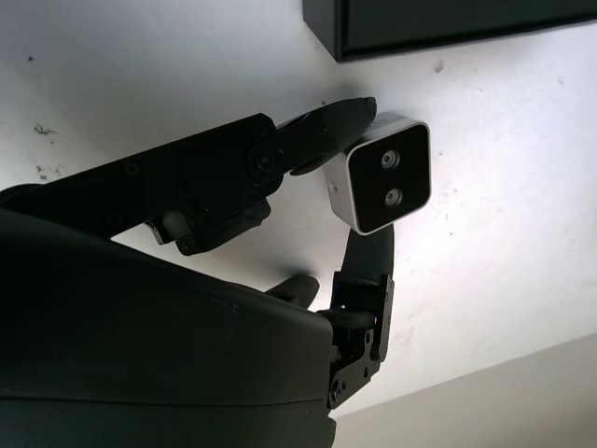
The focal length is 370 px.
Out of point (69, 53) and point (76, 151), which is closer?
point (69, 53)

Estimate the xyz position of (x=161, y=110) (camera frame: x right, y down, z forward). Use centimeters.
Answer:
(-5.3, -4.2, 13.4)

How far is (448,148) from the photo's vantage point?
18.6 cm

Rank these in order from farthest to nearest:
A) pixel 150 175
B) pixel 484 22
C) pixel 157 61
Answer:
pixel 157 61
pixel 484 22
pixel 150 175

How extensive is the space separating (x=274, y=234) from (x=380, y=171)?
0.082 metres

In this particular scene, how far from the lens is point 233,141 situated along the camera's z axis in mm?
85

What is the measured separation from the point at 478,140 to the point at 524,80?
33 mm

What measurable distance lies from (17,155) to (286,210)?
0.113m

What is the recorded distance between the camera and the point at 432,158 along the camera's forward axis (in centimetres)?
18.8

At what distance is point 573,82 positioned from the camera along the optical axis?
176 mm

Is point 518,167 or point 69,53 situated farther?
point 518,167

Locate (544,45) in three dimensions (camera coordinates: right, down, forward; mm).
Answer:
(102, -77, 155)

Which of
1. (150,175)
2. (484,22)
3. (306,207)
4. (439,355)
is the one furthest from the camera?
(439,355)

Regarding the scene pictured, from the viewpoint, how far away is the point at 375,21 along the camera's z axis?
0.089 meters

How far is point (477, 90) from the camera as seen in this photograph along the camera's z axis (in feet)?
0.536

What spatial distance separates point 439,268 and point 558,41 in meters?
0.164

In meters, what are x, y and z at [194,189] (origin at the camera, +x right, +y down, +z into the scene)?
(-0.025, -0.008, 0.081)

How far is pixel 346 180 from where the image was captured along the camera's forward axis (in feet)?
0.439

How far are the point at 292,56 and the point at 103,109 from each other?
0.070 metres

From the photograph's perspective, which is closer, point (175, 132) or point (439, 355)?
point (175, 132)

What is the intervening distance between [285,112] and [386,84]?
0.043 metres

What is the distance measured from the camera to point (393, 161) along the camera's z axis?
5.35 inches

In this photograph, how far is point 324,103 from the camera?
5.86 inches
